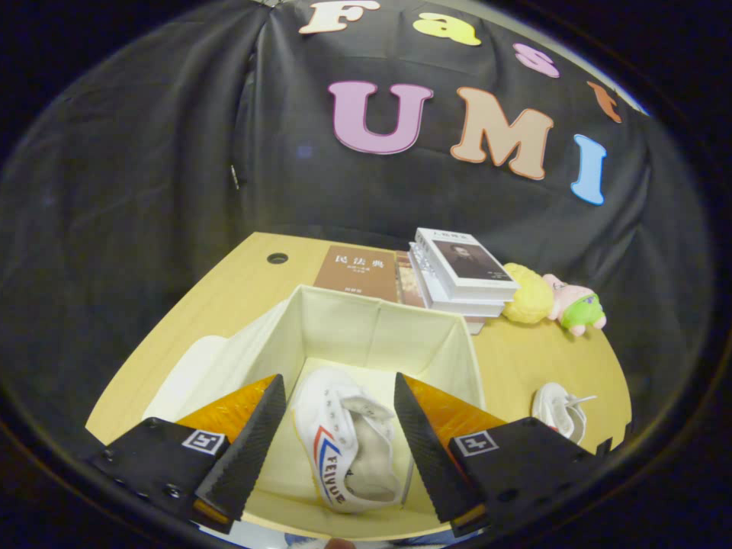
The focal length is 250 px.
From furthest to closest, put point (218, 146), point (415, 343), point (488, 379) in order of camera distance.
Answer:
point (218, 146) > point (488, 379) > point (415, 343)

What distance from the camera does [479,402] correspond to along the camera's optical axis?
0.529 feet

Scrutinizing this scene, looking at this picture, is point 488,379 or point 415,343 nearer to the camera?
point 415,343

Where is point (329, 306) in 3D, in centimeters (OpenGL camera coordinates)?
(-4.1, -4.2, -28.0)

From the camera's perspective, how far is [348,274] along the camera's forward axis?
0.524 metres

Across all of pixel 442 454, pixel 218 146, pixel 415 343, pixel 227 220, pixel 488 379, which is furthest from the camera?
pixel 227 220

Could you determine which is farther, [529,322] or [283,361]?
[529,322]

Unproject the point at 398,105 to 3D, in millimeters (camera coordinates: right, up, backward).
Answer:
(112, 609, -608)

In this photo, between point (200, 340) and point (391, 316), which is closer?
point (391, 316)

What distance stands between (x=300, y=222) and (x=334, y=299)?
66.5 centimetres

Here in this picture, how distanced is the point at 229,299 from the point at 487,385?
1.727 ft

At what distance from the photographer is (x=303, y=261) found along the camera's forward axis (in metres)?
0.617

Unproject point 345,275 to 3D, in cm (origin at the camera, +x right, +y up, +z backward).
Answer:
(-4.3, -0.3, -51.6)

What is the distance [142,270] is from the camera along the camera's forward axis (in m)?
0.494

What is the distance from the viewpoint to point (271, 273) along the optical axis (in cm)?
55.4

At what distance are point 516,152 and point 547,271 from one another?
0.532m

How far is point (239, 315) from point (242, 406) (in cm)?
38.0

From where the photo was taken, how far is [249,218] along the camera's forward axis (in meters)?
0.843

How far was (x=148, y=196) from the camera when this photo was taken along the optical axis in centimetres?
45.0

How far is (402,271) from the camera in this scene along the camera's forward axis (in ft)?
1.840

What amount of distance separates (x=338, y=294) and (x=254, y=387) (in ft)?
0.541

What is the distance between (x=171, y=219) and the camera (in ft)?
1.848

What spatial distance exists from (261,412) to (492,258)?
0.594 m
